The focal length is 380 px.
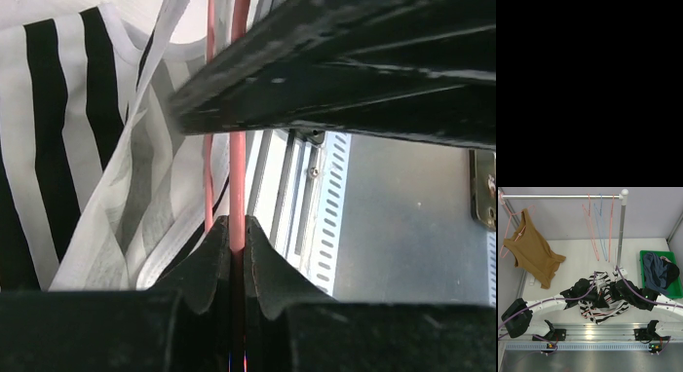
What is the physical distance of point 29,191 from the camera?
20.4cm

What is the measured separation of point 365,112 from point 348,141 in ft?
1.175

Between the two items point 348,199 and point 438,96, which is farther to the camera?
point 348,199

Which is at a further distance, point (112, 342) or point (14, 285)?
point (14, 285)

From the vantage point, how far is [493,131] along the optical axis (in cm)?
8.6

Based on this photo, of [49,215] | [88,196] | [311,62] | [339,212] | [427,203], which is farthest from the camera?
[427,203]

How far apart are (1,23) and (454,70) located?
10.45 inches

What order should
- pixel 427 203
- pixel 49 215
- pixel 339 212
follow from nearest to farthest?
1. pixel 49 215
2. pixel 339 212
3. pixel 427 203

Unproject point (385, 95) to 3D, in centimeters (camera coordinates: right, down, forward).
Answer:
(2.8, -1.9, 7.9)

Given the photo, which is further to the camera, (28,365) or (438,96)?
(438,96)

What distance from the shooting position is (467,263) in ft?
1.819

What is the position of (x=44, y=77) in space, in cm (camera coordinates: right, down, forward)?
(-11.8, -6.3, 21.4)

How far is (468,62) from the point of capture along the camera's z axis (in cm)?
6.5

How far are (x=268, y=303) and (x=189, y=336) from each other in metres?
0.029

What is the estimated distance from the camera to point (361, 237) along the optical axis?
0.415m

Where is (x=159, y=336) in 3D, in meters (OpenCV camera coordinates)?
(-0.007, 0.013, 0.032)

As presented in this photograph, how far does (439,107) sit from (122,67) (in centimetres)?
23.7

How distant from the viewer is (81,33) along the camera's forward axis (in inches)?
9.54

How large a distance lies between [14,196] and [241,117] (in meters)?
0.166

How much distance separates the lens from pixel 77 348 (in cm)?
3.1

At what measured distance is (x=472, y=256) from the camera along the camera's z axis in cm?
56.7

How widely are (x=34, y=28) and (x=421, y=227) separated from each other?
46.9 centimetres

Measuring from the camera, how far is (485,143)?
8.7 cm
